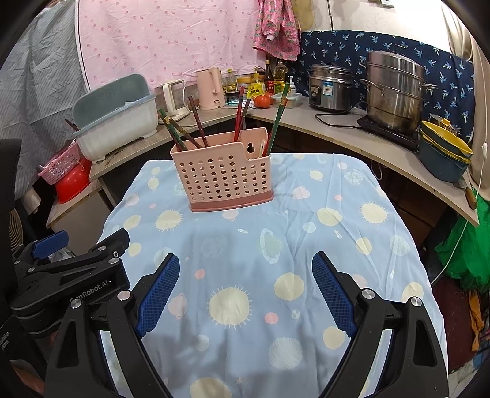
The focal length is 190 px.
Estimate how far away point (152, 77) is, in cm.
74.3
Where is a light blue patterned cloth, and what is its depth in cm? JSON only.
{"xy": [245, 325], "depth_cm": 22.4}
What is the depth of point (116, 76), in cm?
62.6
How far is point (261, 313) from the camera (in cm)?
23.5
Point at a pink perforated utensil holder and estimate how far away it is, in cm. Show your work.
Location: (222, 176)
Edge pixels: (180, 177), (270, 164)
Size in the image = sqrt((270 - 180)^2 + (177 - 164)^2) = 91 px
True size: about 17.8 cm
Distance = focal length * true size / size in the image = 190 * 17.8 / 91 = 37.2 cm
